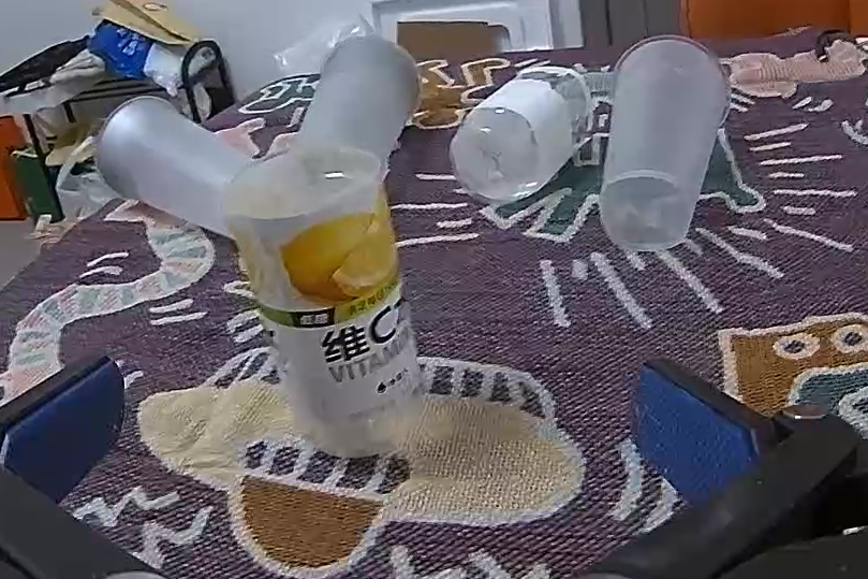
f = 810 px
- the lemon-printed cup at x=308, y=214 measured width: 5.5 cm
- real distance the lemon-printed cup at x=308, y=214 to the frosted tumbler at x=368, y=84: 32.1 cm
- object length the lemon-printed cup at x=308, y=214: 13.4 cm
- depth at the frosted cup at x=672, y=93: 47.6 cm
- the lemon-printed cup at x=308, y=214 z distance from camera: 28.6 cm
